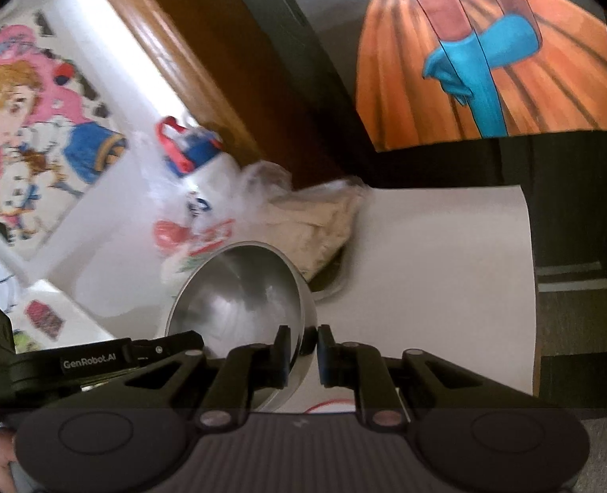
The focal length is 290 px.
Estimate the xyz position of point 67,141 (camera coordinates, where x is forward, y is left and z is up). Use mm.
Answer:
(315, 353, 165)

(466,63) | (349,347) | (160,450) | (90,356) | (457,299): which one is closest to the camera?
(160,450)

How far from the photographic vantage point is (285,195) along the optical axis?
1.287ft

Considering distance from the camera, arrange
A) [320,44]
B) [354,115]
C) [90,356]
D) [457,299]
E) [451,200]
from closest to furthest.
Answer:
[90,356] < [457,299] < [451,200] < [320,44] < [354,115]

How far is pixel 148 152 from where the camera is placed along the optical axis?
1.353ft

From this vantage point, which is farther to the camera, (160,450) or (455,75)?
(455,75)

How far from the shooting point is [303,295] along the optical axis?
15.5cm

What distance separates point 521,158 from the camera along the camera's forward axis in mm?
498

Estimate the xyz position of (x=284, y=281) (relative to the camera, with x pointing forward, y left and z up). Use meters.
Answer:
(0.182, 0.012, -0.022)

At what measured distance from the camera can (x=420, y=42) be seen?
410 mm

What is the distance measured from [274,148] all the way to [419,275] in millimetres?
345

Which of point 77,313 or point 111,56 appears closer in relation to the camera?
point 77,313

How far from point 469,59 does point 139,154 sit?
60.7cm

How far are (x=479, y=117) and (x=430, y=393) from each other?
1.987 feet

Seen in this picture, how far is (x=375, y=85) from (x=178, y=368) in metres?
0.597

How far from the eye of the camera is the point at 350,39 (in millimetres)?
453

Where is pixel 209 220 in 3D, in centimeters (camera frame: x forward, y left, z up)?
(40.5, 13.5, 3.8)

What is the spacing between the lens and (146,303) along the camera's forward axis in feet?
1.395

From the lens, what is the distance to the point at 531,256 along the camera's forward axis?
22.2 cm

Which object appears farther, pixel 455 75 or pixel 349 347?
pixel 455 75

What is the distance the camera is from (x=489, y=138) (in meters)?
0.502

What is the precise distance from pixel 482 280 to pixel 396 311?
0.089 m

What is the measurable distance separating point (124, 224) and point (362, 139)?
52.1 centimetres
